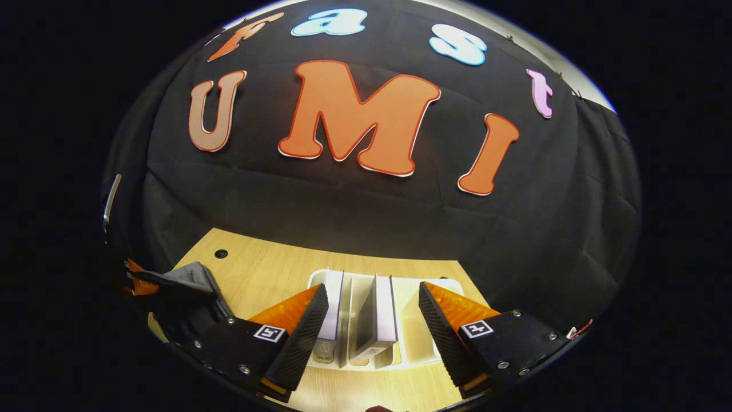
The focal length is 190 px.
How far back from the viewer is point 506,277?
2.816ft

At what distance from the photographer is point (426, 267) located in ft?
2.26

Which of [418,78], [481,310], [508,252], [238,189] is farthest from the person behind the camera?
[508,252]

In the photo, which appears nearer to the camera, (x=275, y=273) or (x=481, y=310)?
(x=481, y=310)

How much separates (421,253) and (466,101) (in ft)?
2.11

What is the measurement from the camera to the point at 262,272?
0.50 metres

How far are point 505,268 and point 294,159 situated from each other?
1244 mm

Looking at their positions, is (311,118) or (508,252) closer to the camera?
(311,118)

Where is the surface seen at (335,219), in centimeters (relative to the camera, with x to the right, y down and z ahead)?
(-10.5, 3.3, 59.7)

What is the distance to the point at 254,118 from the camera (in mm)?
383

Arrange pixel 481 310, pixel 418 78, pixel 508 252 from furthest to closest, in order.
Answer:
pixel 508 252
pixel 418 78
pixel 481 310

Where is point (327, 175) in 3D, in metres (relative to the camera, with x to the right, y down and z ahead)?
(-0.111, -0.113, 0.502)

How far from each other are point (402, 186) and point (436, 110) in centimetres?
27.0

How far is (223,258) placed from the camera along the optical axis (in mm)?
489

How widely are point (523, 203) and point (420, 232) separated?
50.9 centimetres

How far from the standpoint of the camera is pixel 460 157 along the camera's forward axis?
1.558ft

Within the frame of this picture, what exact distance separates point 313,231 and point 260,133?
0.41 metres

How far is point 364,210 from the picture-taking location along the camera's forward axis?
1.897 feet

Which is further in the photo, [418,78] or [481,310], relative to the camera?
[418,78]

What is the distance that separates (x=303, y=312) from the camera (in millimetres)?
98

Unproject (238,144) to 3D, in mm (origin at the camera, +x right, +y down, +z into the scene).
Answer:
(-391, -227, 420)

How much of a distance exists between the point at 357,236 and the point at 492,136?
0.60 metres

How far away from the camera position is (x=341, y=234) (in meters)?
0.64
